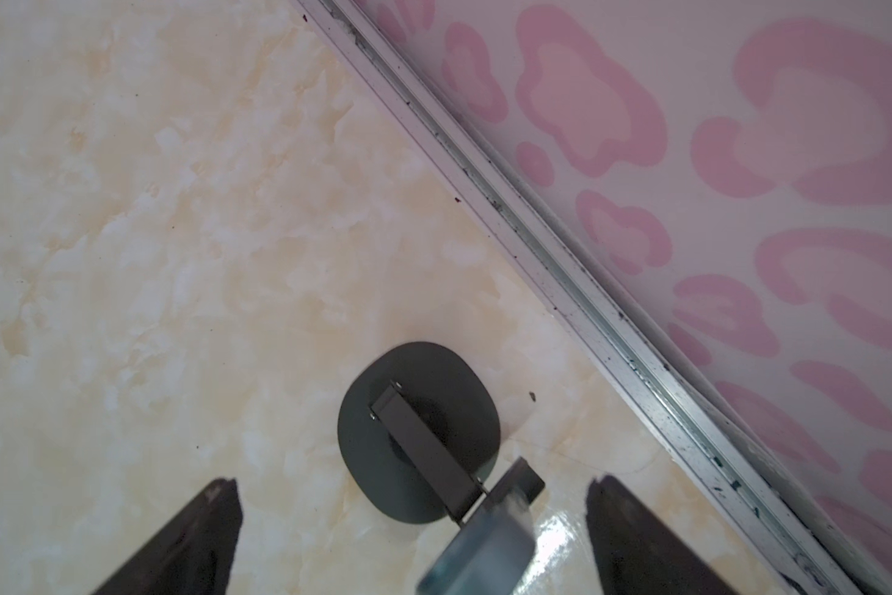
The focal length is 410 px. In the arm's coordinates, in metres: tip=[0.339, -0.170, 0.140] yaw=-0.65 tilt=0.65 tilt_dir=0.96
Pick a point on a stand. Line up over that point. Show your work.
Stand: at (399, 401)
Where the gripper would land: (413, 418)
Error right in the image ≈ -0.006 m
Error up in the image ≈ 0.010 m
Image right, in the arm's axes = (cos(yaw), sin(yaw)) = (cos(-0.65), sin(-0.65)) = (0.796, -0.605)
Image up, in the arm's axes = (-sin(yaw), cos(yaw)) = (0.605, 0.796)
Move = error right * image right + error up * image up = -0.006 * (0.796, -0.605) + 0.010 * (0.605, 0.796) = (0.001, 0.012) m
Target = tip + move = (0.339, -0.170) + (0.001, 0.012) = (0.340, -0.158) m
Length of the move = sqrt(0.001^2 + 0.012^2) = 0.012 m
Lined up before moving (within 0.02 m)? 0.012 < 0.02, so yes
